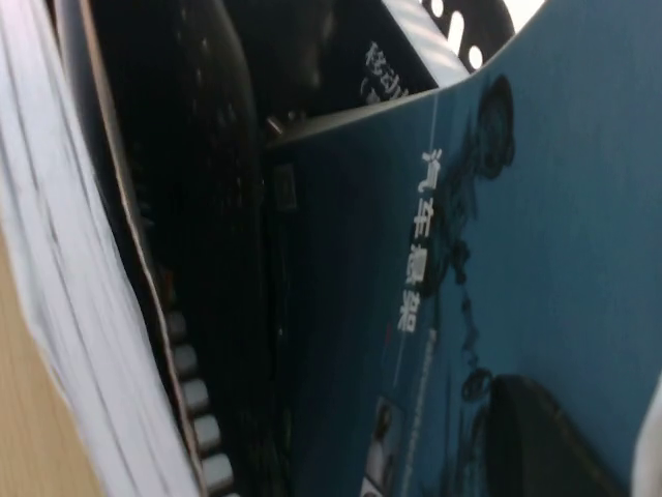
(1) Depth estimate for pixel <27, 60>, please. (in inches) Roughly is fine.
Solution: Around 6 inches.
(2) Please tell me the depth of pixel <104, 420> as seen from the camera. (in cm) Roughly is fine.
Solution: 12 centimeters from the camera.
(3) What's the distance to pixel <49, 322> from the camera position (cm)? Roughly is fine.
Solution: 13 centimeters or so.
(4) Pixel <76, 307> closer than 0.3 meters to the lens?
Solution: yes
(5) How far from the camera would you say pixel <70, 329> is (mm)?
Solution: That's 124 millimeters.
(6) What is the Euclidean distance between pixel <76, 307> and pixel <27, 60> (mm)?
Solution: Estimated: 63 millimeters.
